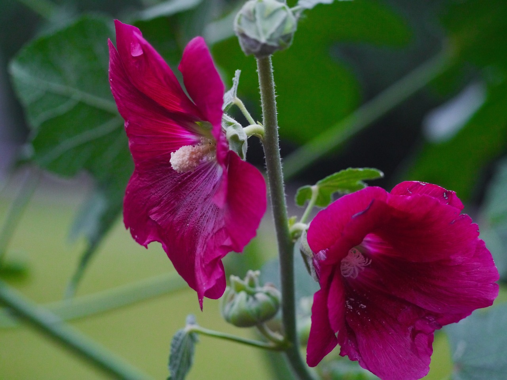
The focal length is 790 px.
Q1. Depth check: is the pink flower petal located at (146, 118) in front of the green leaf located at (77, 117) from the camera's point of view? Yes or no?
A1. Yes

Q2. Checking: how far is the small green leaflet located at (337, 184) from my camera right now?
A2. Looks like 29.2 cm.

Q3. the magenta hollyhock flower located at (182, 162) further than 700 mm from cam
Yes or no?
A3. No

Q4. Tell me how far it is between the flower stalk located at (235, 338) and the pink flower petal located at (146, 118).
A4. Straight line: 8.8 cm.

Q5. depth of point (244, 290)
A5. I'd estimate 29.2 cm.

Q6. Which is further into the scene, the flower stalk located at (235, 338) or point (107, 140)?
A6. My answer is point (107, 140).

